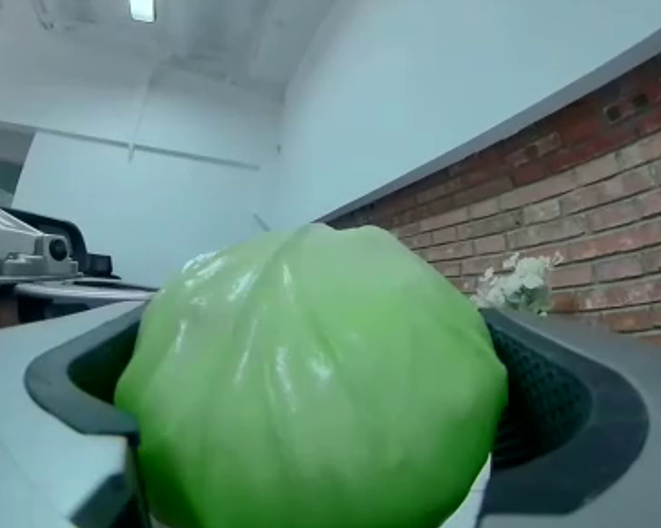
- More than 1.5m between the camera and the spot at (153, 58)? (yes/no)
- yes
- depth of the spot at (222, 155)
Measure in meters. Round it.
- 2.4m
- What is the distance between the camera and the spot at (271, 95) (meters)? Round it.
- 2.6m
